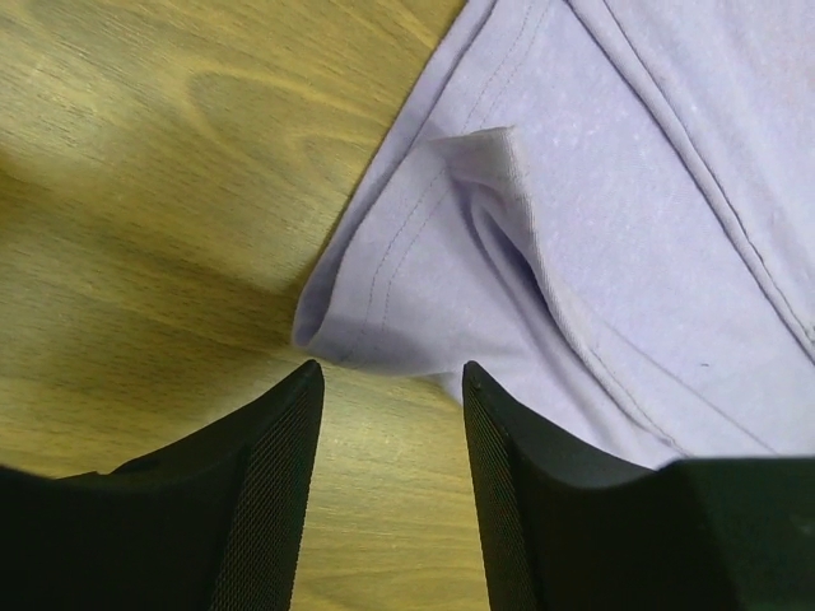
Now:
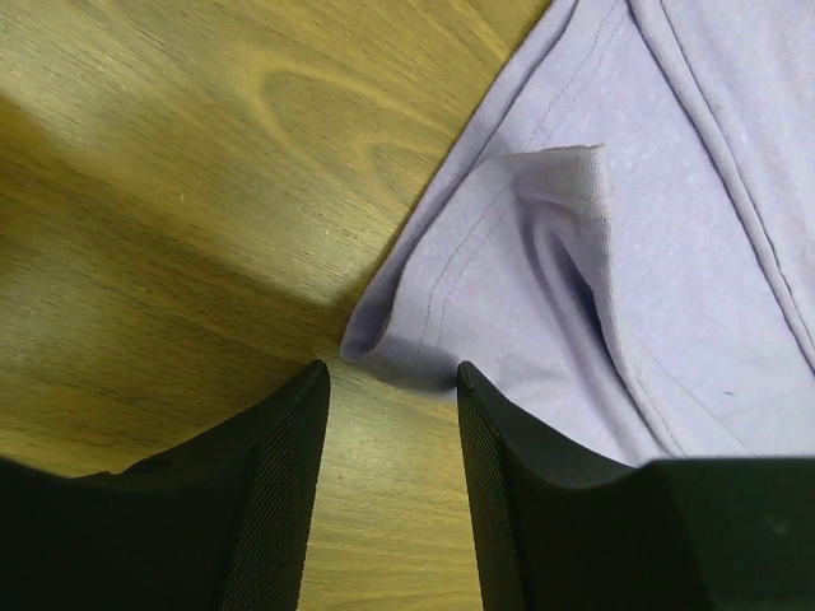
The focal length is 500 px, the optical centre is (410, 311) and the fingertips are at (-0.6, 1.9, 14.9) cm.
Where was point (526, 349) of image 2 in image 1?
[479, 327]
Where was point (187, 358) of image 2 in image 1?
[138, 348]
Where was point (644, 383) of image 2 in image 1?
[603, 356]
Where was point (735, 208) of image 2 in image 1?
[693, 179]
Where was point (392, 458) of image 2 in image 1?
[353, 439]
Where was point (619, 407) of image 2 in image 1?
[580, 381]
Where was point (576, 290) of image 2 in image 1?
[520, 268]
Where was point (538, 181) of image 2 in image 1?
[464, 164]
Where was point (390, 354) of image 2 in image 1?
[334, 337]
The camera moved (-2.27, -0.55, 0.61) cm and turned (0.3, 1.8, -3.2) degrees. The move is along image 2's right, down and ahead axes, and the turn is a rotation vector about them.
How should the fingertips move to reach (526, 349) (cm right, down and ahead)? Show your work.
In image 1: (479, 327)
Lens distortion: small
With the camera's turn undone = (479, 327) rotated by (-0.3, -1.8, 3.2) degrees = (462, 333)
Shift in x = 462 - 526 = -64 px
Pixels from centre = 462 - 410 = 52 px
Depth = (focal length * move right - pixels from centre * move ahead) / shift = (500 * (-2.27) - 52 * 0.61) / (-64) = (-1135 - 31.72) / (-64) = -1166.72 / (-64) = 18.2 cm
Right of the camera = (x - centre x) * depth / focal length = (526 - 410) * 18.2 / 500 = 4.2 cm
Down from the camera = (y - centre y) * depth / focal length = (349 - 311) * 18.2 / 500 = 1.4 cm
Offset = (right, down, depth) - fingertips = (4.2, 1.4, 18.2) - (-0.6, 1.9, 14.9) = (4.8, -0.5, 3.3) cm
Is that point where the fingertips would close? no
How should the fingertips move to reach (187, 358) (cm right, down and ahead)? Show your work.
In image 1: (138, 348)
Lens distortion: small
With the camera's turn undone = (138, 348) rotated by (-0.3, -1.8, 3.2) degrees = (115, 335)
Shift in x = 115 - 187 = -72 px
Pixels from centre = 115 - 410 = -295 px
Depth = (focal length * move right - pixels from centre * move ahead) / shift = (500 * (-2.27) - (-295) * 0.61) / (-72) = (-1135 - (-179.95)) / (-72) = -955.05 / (-72) = 13.3 cm
Right of the camera = (x - centre x) * depth / focal length = (187 - 410) * 13.3 / 500 = -5.9 cm
Down from the camera = (y - centre y) * depth / focal length = (358 - 311) * 13.3 / 500 = 1.3 cm
Offset = (right, down, depth) - fingertips = (-5.9, 1.3, 13.3) - (-0.6, 1.9, 14.9) = (-5.3, -0.6, -1.6) cm
Is that point where the fingertips would close? no
